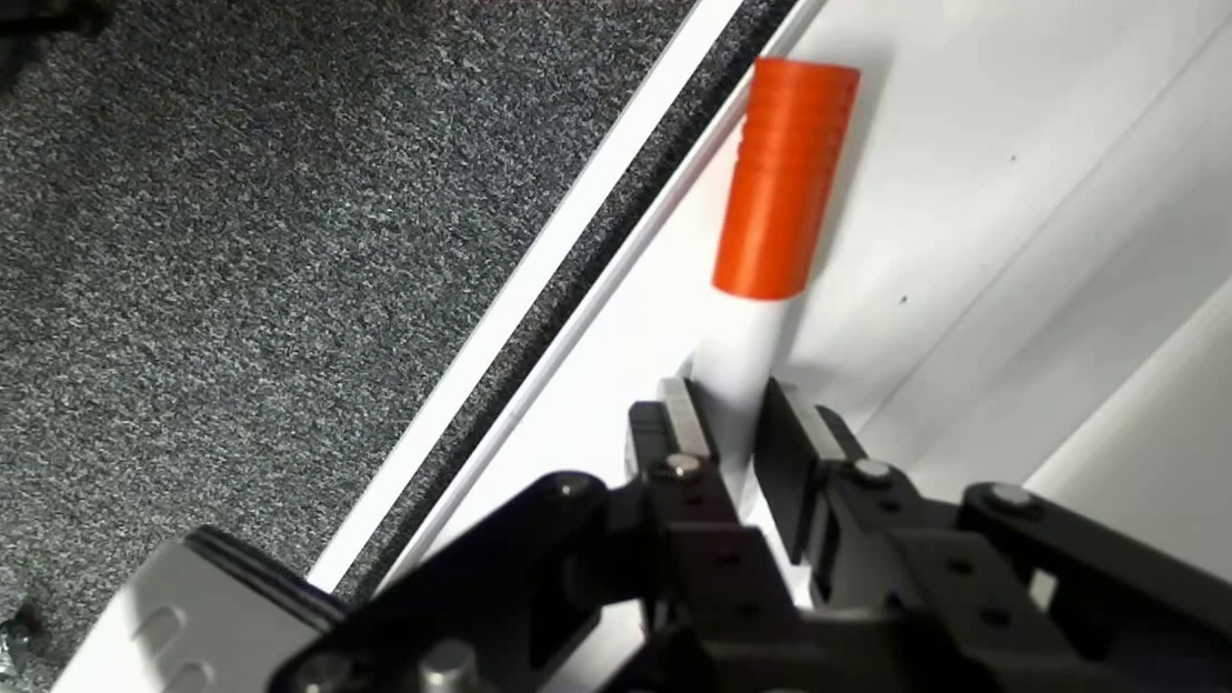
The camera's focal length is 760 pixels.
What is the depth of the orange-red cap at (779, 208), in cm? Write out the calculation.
Actual size: about 4.4 cm
Edges: (762, 298), (808, 64)
Apparent size = sqrt((808 - 762)^2 + (298 - 64)^2) = 238 px
Distance from the camera = focal length * actual size / apparent size = 760 * 4.4 / 238 = 14.1 cm
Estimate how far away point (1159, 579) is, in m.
0.10
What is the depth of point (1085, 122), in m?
0.16
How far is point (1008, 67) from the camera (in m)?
0.16
